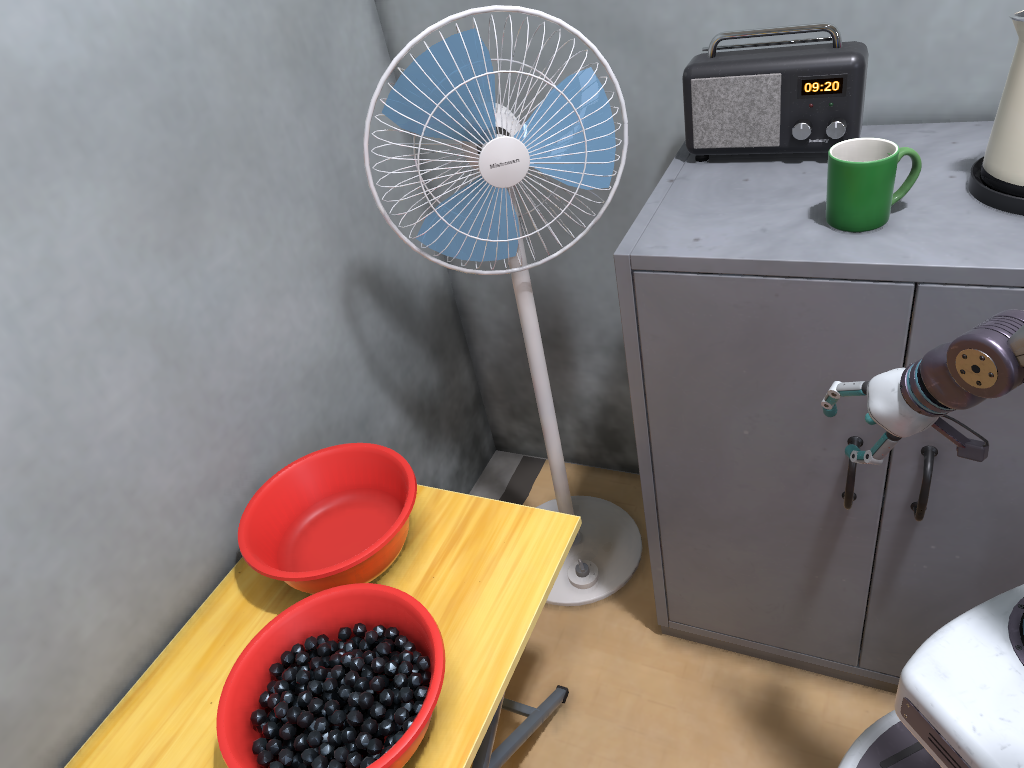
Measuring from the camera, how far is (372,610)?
104.3 centimetres

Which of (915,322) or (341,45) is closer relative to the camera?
(915,322)

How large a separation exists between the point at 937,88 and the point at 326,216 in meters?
1.033

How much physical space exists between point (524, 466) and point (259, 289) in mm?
999

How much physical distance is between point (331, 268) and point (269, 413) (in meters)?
0.300

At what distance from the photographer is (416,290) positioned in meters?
1.674

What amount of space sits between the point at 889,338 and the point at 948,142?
0.386 m

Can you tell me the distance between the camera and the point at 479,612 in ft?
3.566

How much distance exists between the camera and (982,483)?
1.018m

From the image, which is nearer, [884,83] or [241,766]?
[241,766]

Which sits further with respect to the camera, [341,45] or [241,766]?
[341,45]

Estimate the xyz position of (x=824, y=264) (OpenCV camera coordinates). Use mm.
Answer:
(384, -147, 918)

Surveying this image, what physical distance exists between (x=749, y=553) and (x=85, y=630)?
103.4 centimetres

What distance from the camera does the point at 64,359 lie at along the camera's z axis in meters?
0.962

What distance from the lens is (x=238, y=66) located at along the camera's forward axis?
3.808 ft

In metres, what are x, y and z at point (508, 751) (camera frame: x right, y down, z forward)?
(-0.006, 0.615, 1.250)

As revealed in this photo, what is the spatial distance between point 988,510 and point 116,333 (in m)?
1.231

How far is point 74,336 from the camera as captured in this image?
0.970 meters

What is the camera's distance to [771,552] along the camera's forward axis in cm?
126.9

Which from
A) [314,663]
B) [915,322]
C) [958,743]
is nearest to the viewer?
[958,743]

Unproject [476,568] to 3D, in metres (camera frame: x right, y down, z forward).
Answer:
(-0.055, 0.285, 1.153)

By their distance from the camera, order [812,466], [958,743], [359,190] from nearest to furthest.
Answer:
[958,743], [812,466], [359,190]

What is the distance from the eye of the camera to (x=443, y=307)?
1.785 meters
